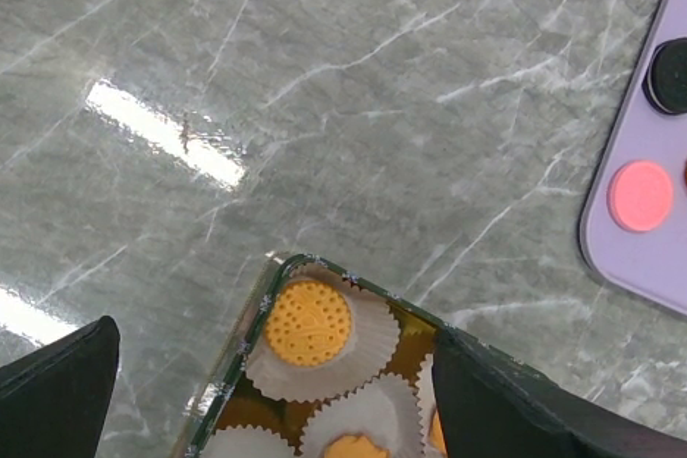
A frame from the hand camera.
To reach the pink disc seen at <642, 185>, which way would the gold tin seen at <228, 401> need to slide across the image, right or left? Right.
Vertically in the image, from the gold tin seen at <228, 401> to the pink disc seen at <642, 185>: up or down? Up.
